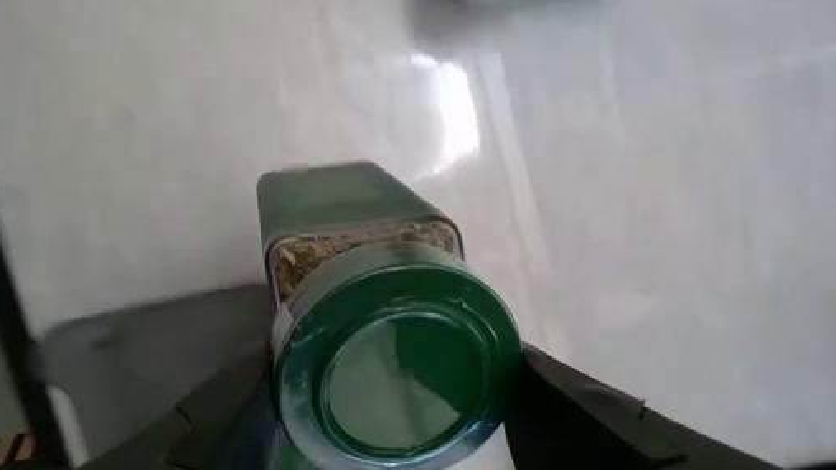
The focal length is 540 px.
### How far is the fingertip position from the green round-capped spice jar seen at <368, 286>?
Something like 2.5 centimeters.

